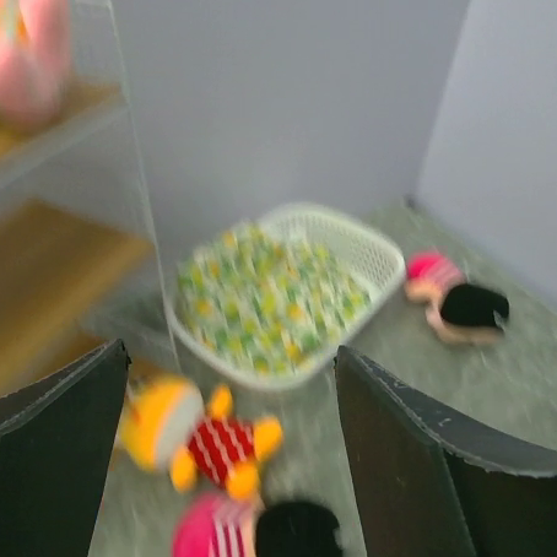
[INFO] sideways move to the animal at (x=204, y=443): 4.8 cm left.
[INFO] the doll at (x=264, y=545) horizontal side vs hand: Right.
[INFO] the animal at (x=204, y=443) distance from viewpoint: 55.3 cm.
[INFO] the doll at (x=264, y=545) forward distance from tips along the gripper's pointing direction: 2.8 cm.
